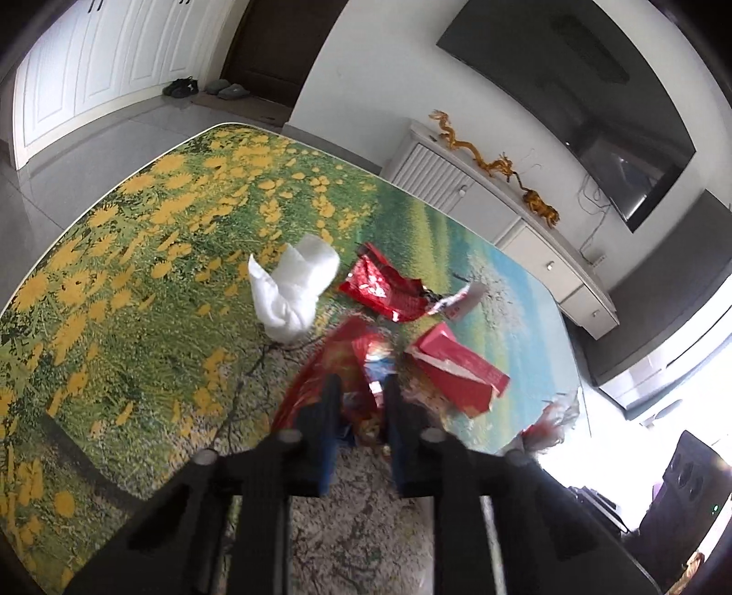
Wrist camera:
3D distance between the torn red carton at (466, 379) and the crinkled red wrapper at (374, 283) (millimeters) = 89
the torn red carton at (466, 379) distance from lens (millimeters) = 165
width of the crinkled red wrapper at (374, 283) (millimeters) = 34
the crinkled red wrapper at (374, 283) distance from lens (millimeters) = 195
